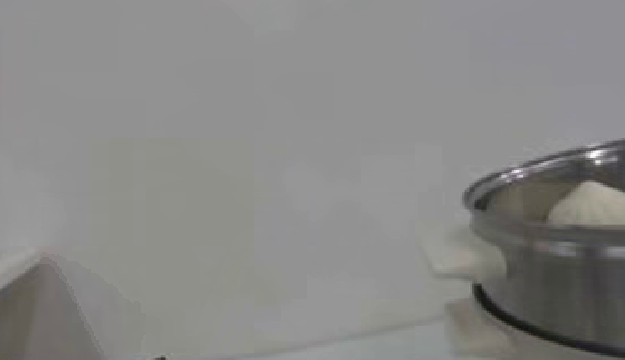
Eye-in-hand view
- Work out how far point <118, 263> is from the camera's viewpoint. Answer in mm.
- Around 697 millimeters
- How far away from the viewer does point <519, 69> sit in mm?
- Around 693 millimeters
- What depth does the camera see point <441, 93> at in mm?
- Around 692 millimeters
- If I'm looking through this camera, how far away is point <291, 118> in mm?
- Around 687 millimeters
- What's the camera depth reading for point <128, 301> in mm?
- Around 704 millimeters
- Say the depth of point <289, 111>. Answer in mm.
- Around 686 millimeters
